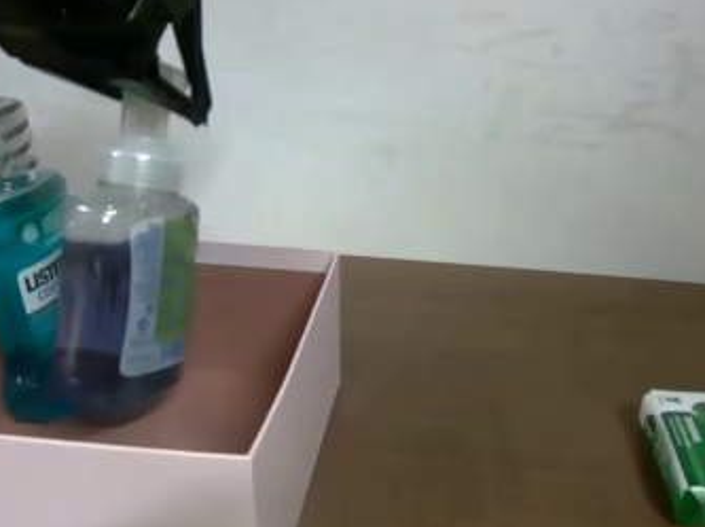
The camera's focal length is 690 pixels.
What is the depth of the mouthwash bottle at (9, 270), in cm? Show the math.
Actual span ≈ 16.8 cm
Opposite edges: (9, 98), (9, 411)
Span in pixels = 411 − 98 = 313 px
Depth = focal length × actual span ÷ span in pixels = 690 × 16.8 ÷ 313 = 37.0 cm
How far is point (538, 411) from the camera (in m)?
0.43
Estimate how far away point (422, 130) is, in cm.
57.6
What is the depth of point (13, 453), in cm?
24.9
